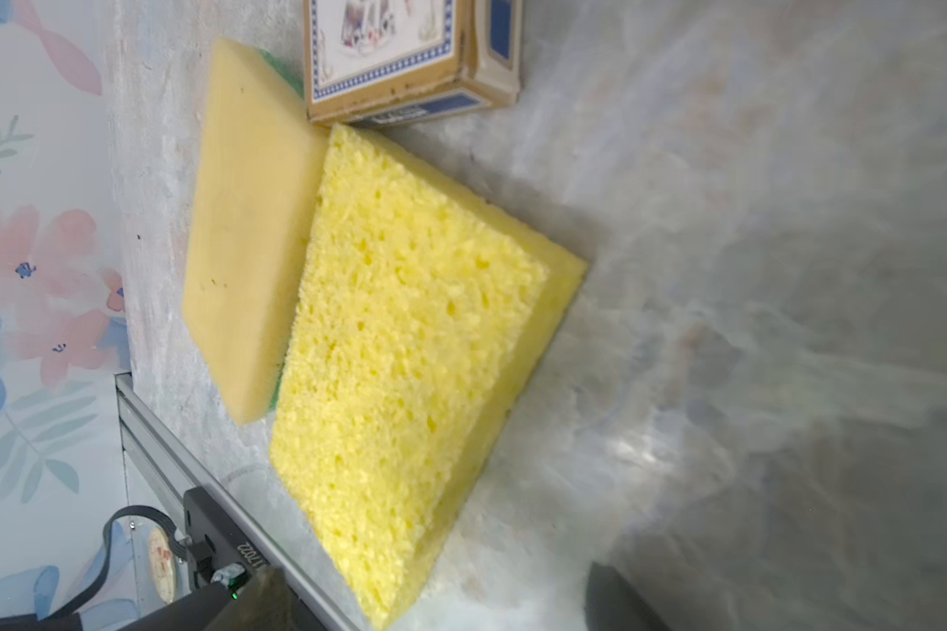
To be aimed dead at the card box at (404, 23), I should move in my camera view up.
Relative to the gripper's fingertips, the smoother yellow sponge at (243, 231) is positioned 6.5 cm left, 4.7 cm up and 9.4 cm forward.
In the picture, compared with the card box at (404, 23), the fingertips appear lower.
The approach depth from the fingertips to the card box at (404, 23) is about 5.2 cm.
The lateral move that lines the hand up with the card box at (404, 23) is 0.5 cm left.
